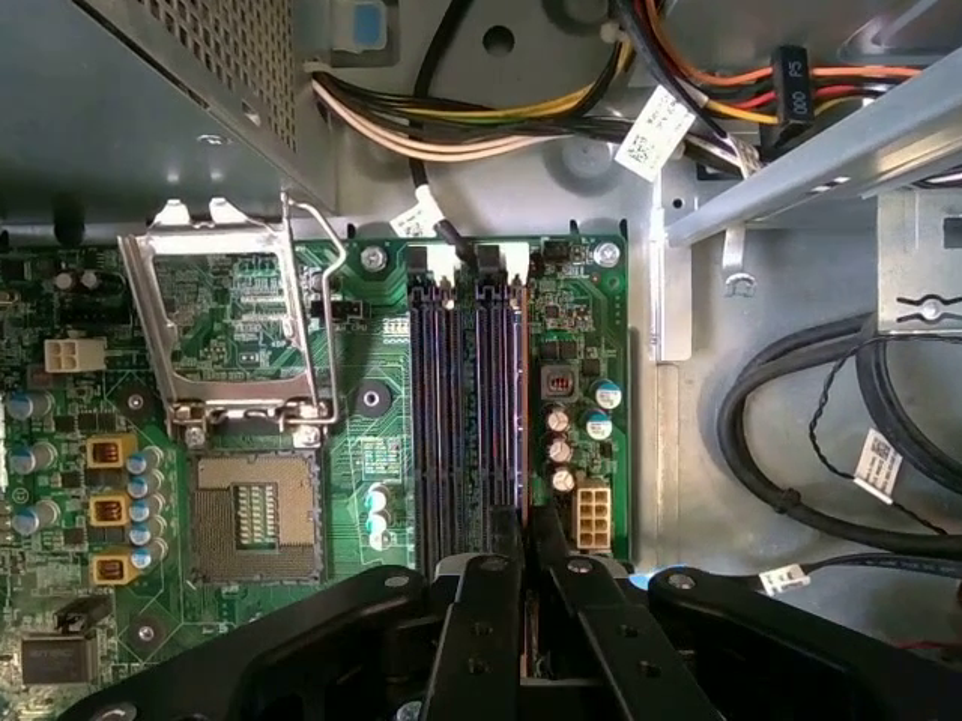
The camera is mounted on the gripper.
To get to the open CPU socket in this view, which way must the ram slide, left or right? left
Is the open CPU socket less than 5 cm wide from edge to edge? yes
